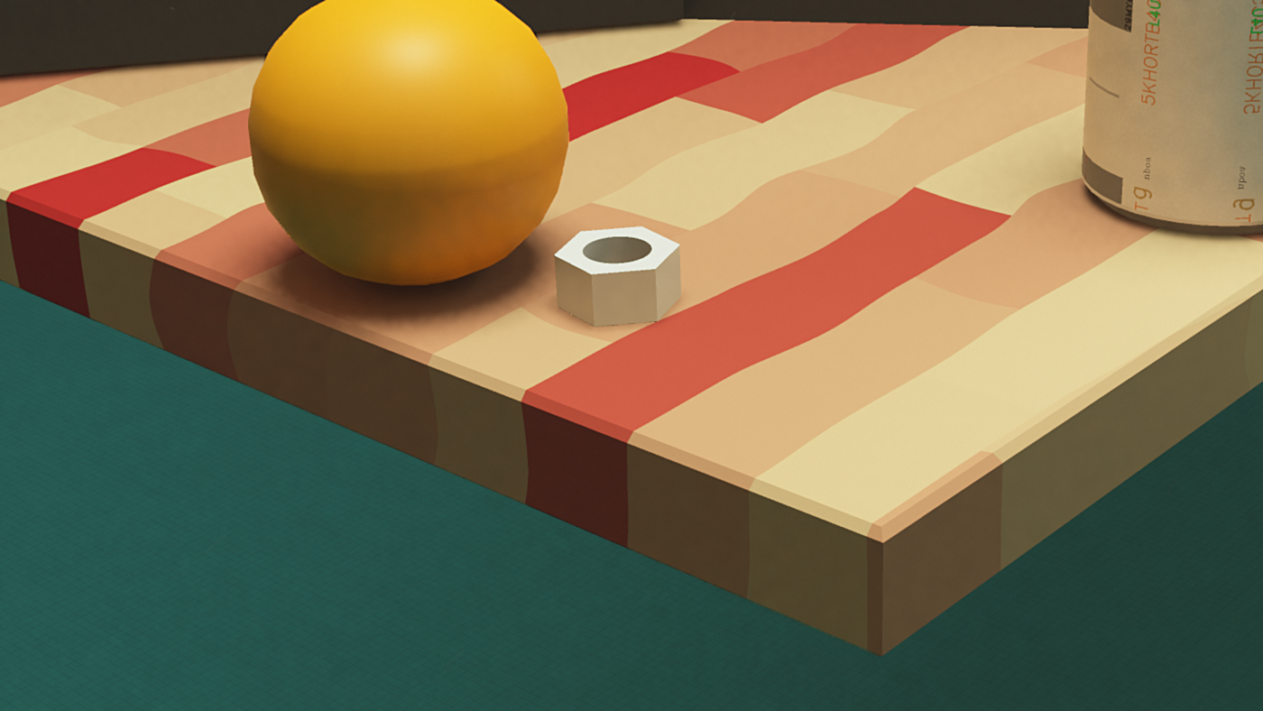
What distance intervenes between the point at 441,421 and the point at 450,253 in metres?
0.039

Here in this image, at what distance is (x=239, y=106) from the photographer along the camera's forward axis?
685mm

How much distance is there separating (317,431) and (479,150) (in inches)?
67.03

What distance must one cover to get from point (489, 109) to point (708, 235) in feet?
0.268

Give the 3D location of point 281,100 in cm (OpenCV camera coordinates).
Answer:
(-8.0, -5.8, 53.0)

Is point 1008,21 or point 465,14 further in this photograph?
point 1008,21

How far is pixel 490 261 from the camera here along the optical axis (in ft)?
1.804

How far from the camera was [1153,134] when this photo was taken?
563 mm

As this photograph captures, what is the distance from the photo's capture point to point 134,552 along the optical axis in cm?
200.9

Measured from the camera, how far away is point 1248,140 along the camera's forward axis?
21.86 inches

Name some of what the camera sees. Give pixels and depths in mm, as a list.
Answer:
- nut (618, 276): 531 mm

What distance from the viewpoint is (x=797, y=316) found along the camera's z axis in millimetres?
537

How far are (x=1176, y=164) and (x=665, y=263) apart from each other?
0.130 metres

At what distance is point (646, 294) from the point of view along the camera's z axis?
534mm

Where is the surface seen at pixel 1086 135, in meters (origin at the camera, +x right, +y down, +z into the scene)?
(0.116, -0.056, 0.588)

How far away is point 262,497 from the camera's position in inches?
82.25

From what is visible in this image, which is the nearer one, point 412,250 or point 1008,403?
point 1008,403
